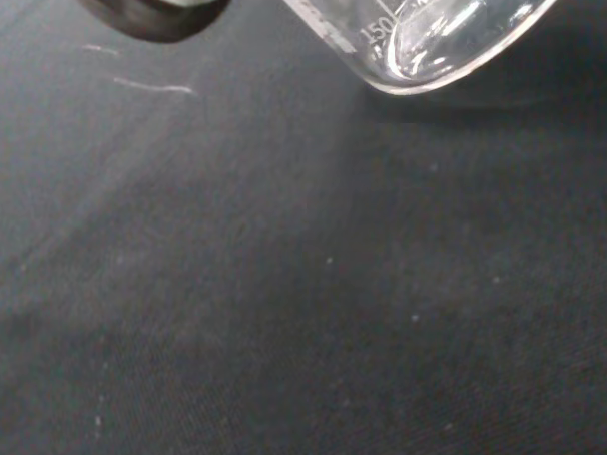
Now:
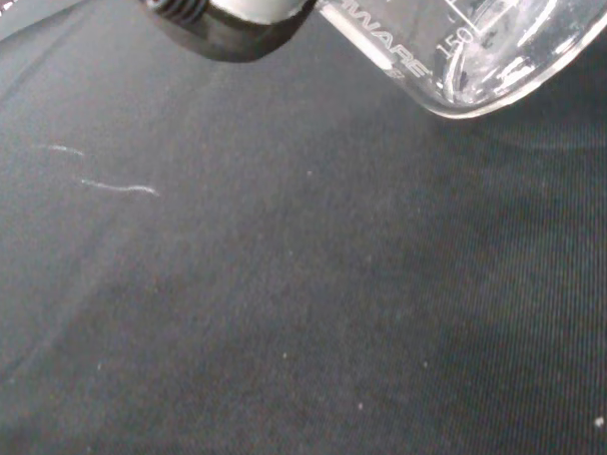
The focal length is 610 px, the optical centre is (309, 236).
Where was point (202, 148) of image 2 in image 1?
[249, 52]
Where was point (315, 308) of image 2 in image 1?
[368, 214]
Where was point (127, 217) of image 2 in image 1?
[161, 116]
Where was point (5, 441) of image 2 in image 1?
[11, 325]
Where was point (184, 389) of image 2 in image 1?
[213, 286]
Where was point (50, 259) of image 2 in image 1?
[75, 152]
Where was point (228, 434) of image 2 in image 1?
[260, 334]
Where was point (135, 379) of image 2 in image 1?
[159, 273]
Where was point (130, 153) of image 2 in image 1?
[169, 55]
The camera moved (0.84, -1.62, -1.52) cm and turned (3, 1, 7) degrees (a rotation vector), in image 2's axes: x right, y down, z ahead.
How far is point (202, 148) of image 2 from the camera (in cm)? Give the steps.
Same point in image 1: (249, 52)
Lens distortion: small
With the camera's turn undone = (249, 52) rotated by (-3, -1, -7) degrees = (219, 95)
Parallax in y = 95 - 148 = -53 px
Pixels from centre = 95 - 236 = -141 px
Depth = (focal length · move down - pixels from centre · move ahead) / parallax = (610 · (-1.62) - (-141) · (-1.52)) / (-53) = (-988.2 - 214.32) / (-53) = -1202.52 / (-53) = 22.7 cm
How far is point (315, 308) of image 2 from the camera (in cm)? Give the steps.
Same point in image 1: (368, 214)
Lens distortion: small
With the camera's turn undone = (368, 214) rotated by (-3, -1, -7) degrees = (356, 240)
Parallax in y = 240 - 308 = -68 px
Pixels from centre = 240 - 236 = 4 px
Depth = (focal length · move down - pixels from centre · move ahead) / parallax = (610 · (-1.62) - 4 · (-1.52)) / (-68) = (-988.2 - (-6.08)) / (-68) = -982.12 / (-68) = 14.4 cm
